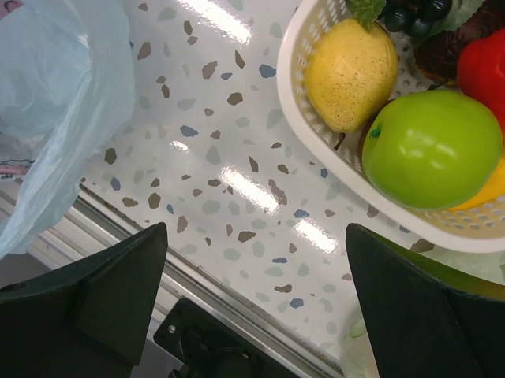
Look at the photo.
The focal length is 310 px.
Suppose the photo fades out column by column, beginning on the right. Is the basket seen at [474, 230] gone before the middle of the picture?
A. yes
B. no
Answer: A
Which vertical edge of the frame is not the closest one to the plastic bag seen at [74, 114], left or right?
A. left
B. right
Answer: B
